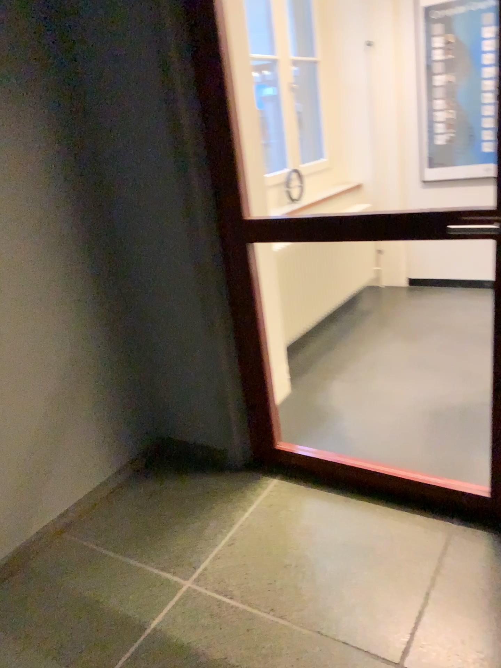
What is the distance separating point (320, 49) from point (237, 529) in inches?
145

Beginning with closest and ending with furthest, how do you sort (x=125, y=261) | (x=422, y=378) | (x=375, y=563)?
(x=375, y=563), (x=125, y=261), (x=422, y=378)

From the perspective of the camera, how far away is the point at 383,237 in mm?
1721

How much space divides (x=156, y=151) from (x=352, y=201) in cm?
263

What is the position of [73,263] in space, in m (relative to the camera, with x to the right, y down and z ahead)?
(-0.71, -0.25, 2.23)

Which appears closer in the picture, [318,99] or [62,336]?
[62,336]

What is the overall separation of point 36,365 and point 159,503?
75cm

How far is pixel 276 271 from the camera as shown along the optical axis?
335 cm

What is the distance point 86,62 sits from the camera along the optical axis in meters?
2.10

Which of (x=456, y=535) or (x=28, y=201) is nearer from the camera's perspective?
(x=456, y=535)

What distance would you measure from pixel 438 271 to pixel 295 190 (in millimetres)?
1373

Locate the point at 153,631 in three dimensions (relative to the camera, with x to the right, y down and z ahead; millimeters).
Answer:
(-291, 931, 1691)

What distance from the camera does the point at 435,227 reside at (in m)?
1.64

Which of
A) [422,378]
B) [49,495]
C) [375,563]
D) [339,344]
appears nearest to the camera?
[375,563]

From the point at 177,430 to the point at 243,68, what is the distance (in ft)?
5.80

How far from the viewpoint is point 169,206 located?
2139mm

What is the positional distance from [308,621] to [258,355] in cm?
99

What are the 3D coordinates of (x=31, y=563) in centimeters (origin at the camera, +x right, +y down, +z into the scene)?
(-80, 87, 204)

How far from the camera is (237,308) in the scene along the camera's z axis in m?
2.19

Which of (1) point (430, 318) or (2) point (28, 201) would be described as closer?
(2) point (28, 201)

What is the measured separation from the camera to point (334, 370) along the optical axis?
325 cm

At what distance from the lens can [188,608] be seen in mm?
1757

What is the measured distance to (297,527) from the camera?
6.69 feet
